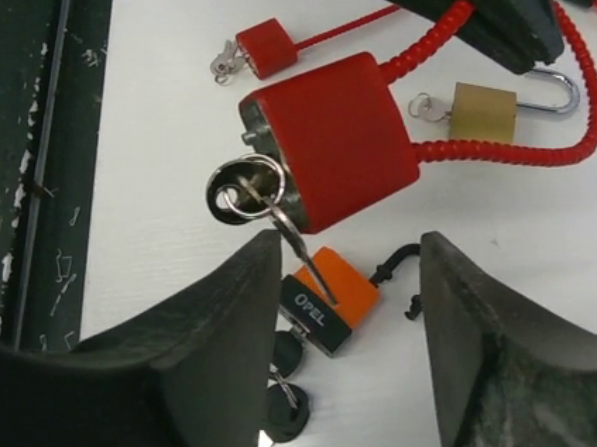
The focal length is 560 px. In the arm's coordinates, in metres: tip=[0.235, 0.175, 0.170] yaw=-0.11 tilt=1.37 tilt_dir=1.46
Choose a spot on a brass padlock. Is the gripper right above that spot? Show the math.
Brass padlock: at (489, 112)
Spot straight below the gripper: (349, 245)
Gap right in the image ≈ 0.085 m
Gap up in the image ≈ 0.146 m
Image right, in the arm's axes = (cos(yaw), sin(yaw)) = (cos(-0.11), sin(-0.11)) = (0.994, -0.110)
Image up, in the arm's axes = (-sin(yaw), cos(yaw)) = (0.110, 0.994)
Move = gap right × image right + gap up × image up = 0.085 × (0.994, -0.110) + 0.146 × (0.110, 0.994) = (0.101, 0.136) m
New position = tip + move = (0.235, 0.175) + (0.101, 0.136) = (0.336, 0.311) m
Length of the move = √(0.101² + 0.136²) = 0.169 m
Lined up (within 0.02 m)? 0.169 ≥ 0.02, so no
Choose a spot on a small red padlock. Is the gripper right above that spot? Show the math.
Small red padlock: at (266, 47)
Spot straight below the gripper: (349, 245)
Gap right in the image ≈ -0.057 m
Gap up in the image ≈ 0.195 m
Image right, in the arm's axes = (cos(yaw), sin(yaw)) = (cos(-0.11), sin(-0.11)) = (0.994, -0.110)
Image up, in the arm's axes = (-sin(yaw), cos(yaw)) = (0.110, 0.994)
Move = gap right × image right + gap up × image up = -0.057 × (0.994, -0.110) + 0.195 × (0.110, 0.994) = (-0.035, 0.200) m
New position = tip + move = (0.235, 0.175) + (-0.035, 0.200) = (0.200, 0.375) m
Length of the move = √((-0.035)² + 0.200²) = 0.203 m
Lined up (within 0.02 m)? 0.203 ≥ 0.02, so no
